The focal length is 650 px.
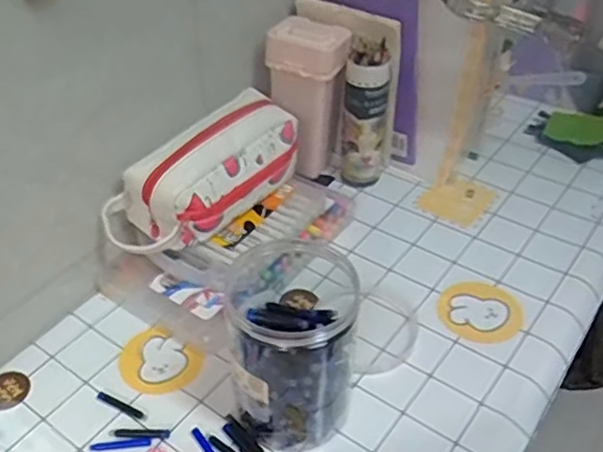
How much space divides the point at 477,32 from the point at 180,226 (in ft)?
1.220

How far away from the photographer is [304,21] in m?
0.747

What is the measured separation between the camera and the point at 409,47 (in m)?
0.733

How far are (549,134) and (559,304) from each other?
29.2cm

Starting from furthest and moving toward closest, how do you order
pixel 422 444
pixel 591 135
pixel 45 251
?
1. pixel 591 135
2. pixel 45 251
3. pixel 422 444

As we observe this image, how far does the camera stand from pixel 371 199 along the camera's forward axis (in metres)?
0.791

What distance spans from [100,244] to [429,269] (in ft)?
1.136

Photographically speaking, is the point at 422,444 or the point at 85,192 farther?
the point at 85,192

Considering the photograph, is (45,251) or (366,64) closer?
(45,251)

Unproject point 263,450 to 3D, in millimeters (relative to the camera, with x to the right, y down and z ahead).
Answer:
(-32, 187, 526)

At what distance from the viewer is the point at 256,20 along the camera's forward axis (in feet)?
2.401

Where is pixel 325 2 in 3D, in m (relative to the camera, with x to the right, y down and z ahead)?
(0.025, -0.248, 0.740)

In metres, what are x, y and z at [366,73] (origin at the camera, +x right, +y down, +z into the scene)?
(0.067, -0.159, 0.694)

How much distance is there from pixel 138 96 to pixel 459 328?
0.388 m

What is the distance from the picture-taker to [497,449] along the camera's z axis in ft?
1.787

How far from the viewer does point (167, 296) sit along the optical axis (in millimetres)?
627

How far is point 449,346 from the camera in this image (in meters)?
0.618

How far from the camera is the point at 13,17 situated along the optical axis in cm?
47.5

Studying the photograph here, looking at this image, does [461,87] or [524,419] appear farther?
[461,87]

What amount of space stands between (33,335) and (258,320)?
24.6 centimetres

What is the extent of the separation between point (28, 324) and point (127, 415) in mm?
147

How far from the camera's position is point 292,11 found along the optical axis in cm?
76.9

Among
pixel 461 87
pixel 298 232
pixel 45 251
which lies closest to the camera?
pixel 45 251
